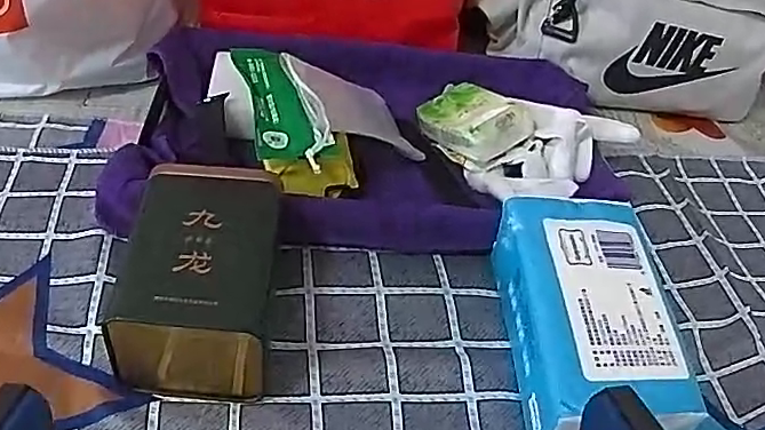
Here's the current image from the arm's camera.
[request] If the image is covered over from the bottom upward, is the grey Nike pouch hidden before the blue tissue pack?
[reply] no
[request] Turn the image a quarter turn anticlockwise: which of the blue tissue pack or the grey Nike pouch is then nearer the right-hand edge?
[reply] the blue tissue pack
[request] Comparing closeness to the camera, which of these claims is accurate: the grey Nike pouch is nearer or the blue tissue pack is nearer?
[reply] the blue tissue pack is nearer
